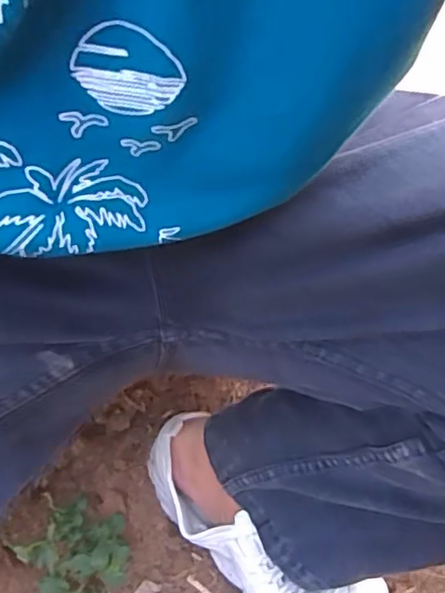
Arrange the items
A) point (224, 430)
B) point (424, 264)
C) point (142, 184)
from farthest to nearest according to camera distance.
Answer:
point (224, 430) → point (424, 264) → point (142, 184)

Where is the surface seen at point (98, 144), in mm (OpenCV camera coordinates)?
(-47, -57, 240)

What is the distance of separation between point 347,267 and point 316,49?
0.395 feet

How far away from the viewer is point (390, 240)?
0.31 metres

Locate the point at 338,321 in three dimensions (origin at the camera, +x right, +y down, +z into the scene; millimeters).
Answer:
(59, 14, 311)

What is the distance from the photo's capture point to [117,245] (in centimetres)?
26.5

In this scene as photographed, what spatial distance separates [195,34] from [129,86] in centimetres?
3.1

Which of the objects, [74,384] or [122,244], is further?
[74,384]

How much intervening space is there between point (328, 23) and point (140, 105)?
67 millimetres

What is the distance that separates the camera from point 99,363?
0.32 metres

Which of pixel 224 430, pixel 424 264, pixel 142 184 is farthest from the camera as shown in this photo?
pixel 224 430

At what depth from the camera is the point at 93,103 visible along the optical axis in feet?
0.75

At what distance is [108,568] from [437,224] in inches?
14.54

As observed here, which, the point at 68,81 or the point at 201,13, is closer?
the point at 201,13

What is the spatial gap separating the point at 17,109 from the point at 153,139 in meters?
0.05

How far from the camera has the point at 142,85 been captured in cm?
21.7

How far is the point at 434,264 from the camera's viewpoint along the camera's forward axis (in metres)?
0.30

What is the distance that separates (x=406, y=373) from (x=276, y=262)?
86mm

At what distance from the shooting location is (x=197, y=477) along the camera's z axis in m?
0.51

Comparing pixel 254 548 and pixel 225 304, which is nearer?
pixel 225 304

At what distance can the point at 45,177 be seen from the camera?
0.796 ft

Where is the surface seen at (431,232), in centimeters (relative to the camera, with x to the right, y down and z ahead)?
(10.0, -2.9, 30.1)

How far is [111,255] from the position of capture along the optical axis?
0.975ft
